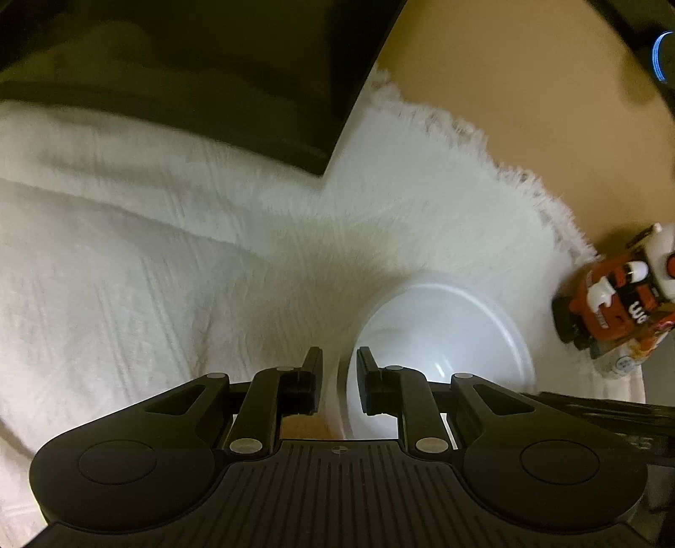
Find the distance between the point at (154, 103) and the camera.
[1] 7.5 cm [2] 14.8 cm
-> [2] 14.8 cm
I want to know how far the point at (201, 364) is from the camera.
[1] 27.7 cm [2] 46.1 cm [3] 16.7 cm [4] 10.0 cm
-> [3] 16.7 cm
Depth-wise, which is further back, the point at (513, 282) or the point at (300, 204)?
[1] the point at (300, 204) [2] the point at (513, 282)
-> [2] the point at (513, 282)
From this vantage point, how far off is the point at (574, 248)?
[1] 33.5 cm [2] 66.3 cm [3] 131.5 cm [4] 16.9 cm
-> [1] 33.5 cm
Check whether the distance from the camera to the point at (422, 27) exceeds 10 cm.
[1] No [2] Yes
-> [2] Yes
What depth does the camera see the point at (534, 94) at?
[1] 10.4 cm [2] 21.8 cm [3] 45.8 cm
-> [2] 21.8 cm
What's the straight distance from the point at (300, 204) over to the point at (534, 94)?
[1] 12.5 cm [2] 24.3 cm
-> [2] 24.3 cm
